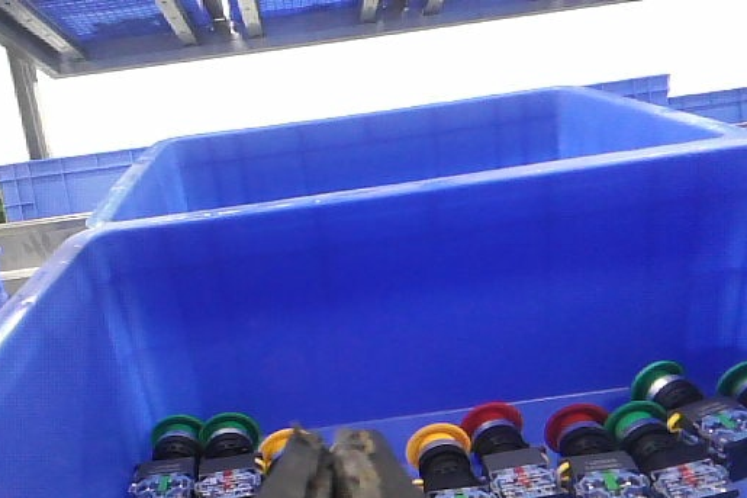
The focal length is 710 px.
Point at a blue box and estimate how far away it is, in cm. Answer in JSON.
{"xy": [202, 173], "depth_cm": 72.8}
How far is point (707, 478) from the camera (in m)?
0.358
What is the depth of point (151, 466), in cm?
41.4
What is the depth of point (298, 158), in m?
0.732
